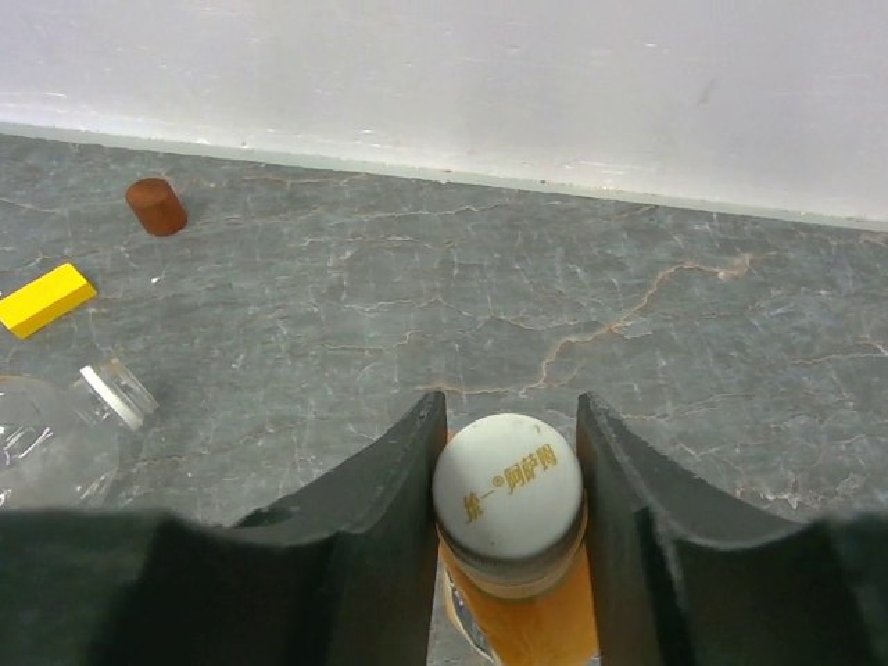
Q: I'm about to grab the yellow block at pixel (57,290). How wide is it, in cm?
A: about 2.9 cm
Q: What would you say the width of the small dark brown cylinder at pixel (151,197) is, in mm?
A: about 30 mm
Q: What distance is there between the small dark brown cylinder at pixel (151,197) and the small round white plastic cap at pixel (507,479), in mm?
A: about 399 mm
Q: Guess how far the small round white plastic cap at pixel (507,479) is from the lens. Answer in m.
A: about 0.113 m
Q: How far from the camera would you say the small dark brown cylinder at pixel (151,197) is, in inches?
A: about 15.9 in
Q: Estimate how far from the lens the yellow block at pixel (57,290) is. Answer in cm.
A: about 37.6 cm
